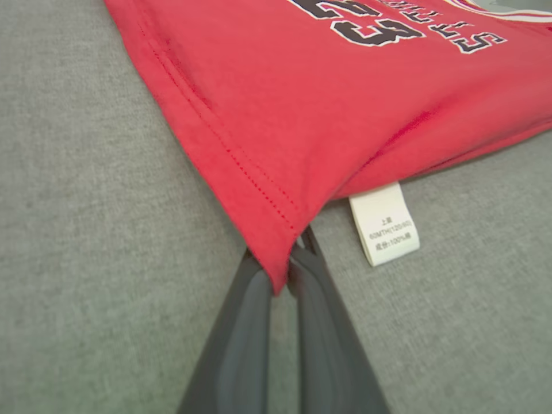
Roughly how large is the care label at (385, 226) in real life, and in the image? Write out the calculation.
Actual size ~ 2.9 cm
Edge pixels: (374, 189), (396, 258)
Size in the image = sqrt((396 - 374)**2 + (258 - 189)**2) = 72 px
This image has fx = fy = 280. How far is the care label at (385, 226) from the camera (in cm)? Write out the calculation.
Depth = focal length * actual size / size in the image = 280 * 2.9 / 72 = 11.3 cm
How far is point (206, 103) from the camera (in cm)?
12.6
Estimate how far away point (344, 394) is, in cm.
5.2
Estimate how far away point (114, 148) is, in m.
0.116
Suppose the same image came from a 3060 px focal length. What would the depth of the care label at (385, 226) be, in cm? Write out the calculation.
Depth = focal length * actual size / size in the image = 3060 * 2.9 / 72 = 123.2 cm
